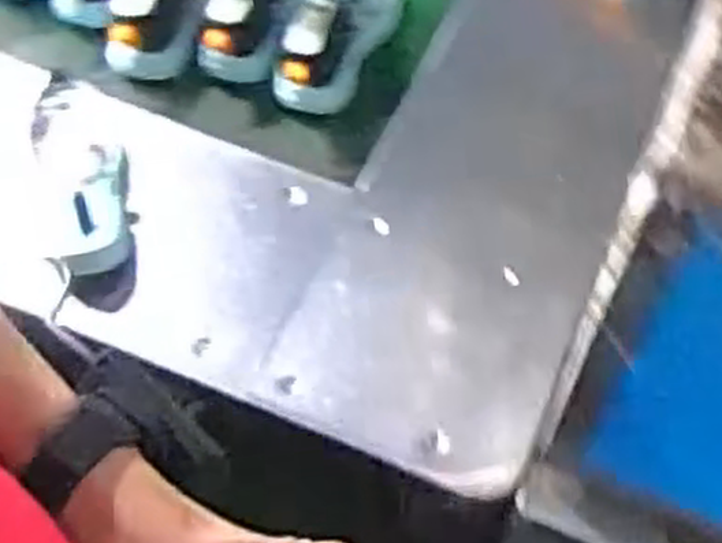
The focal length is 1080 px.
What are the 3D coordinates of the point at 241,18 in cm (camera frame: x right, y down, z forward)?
(-12.0, -25.5, 107.8)

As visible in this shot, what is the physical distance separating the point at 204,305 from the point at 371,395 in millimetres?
174

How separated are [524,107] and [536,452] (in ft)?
1.316

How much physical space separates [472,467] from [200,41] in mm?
510

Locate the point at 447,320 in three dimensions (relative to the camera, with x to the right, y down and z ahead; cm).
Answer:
(7.9, 4.4, 98.7)

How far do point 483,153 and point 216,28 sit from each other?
29.8 cm

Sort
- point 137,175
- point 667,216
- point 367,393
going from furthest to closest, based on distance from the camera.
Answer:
point 137,175
point 367,393
point 667,216

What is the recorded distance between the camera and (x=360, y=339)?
38.19 inches

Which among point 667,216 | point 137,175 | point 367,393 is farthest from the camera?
point 137,175

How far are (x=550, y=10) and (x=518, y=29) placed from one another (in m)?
0.046

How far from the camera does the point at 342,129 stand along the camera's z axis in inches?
43.14

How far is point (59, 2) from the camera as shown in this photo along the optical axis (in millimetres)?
1164

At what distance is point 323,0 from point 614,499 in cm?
54.9

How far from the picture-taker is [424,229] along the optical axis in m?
1.033

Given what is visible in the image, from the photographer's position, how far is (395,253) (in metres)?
1.013

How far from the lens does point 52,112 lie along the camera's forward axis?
103.5 centimetres

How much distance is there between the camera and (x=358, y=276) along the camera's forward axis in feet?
3.289

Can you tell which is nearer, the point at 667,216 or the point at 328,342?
the point at 667,216

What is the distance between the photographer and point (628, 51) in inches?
45.34

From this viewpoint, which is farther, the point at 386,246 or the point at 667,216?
the point at 386,246

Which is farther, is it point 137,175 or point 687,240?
point 137,175

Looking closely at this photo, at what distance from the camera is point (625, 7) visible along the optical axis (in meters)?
1.185

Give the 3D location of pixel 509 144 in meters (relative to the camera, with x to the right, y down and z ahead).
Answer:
(0.152, -0.131, 1.099)
